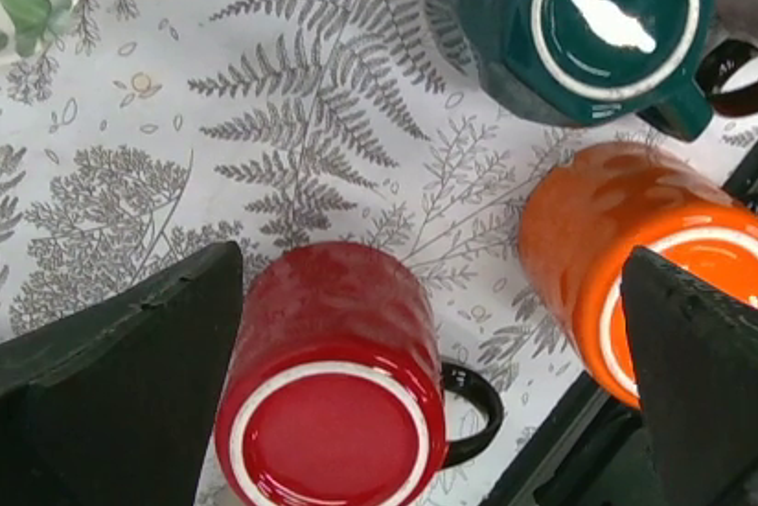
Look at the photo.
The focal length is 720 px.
Input: Direction check: does moving the orange mug seen at 628,195 to the red mug seen at 330,435 mean going left or right in the image?
Output: left
Input: In this gripper camera view, is the red mug seen at 330,435 narrow enough to fit between fingers that open to 50 millimetres?
Output: Nope.
Input: Judging by the image, which way, down or up, should the red mug seen at 330,435 go to reach the orange mug seen at 628,195?
Output: up
